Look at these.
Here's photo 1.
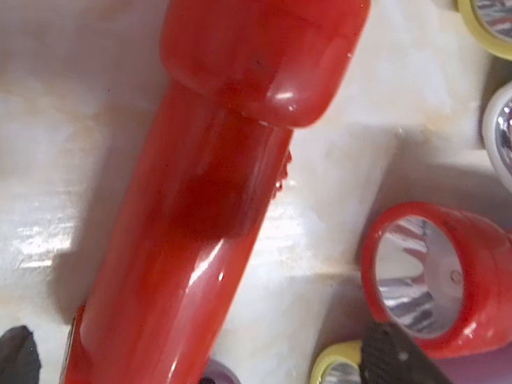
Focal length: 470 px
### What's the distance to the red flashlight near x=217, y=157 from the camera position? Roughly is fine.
110 mm

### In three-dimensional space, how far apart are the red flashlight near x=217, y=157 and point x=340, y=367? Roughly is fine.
111 mm

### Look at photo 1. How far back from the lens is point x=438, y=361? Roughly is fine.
197 mm

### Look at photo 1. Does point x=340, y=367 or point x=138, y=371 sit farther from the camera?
point x=340, y=367

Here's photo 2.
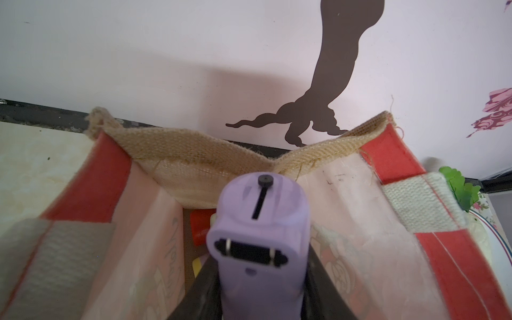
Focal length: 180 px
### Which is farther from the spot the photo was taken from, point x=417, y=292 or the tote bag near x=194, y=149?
point x=417, y=292

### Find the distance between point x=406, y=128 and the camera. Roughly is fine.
339 mm

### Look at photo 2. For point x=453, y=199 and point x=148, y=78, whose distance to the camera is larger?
point x=148, y=78

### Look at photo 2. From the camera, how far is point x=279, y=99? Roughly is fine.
280 mm

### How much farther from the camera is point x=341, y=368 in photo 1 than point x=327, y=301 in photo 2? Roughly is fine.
130 mm

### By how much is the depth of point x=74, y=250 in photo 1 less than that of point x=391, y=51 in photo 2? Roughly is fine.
73 mm

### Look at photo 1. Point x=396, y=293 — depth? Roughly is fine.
177 mm

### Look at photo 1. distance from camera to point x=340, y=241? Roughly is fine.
185 mm

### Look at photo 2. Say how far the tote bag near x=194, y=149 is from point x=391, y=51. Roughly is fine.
251 mm

